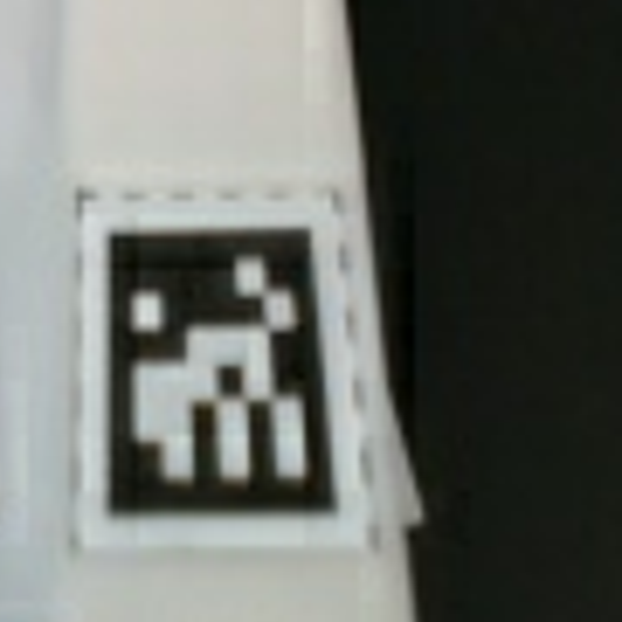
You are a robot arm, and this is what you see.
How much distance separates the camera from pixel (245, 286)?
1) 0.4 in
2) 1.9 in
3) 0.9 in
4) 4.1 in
4) 4.1 in
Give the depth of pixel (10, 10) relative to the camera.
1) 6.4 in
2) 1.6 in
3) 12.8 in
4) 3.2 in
1) 6.4 in
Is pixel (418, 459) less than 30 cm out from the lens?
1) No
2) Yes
2) Yes
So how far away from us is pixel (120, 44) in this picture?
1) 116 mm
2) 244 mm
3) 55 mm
1) 116 mm
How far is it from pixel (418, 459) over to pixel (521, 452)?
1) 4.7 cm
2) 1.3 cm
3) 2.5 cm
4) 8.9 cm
2) 1.3 cm
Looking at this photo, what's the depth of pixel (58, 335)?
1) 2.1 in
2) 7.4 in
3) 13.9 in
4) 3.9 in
4) 3.9 in
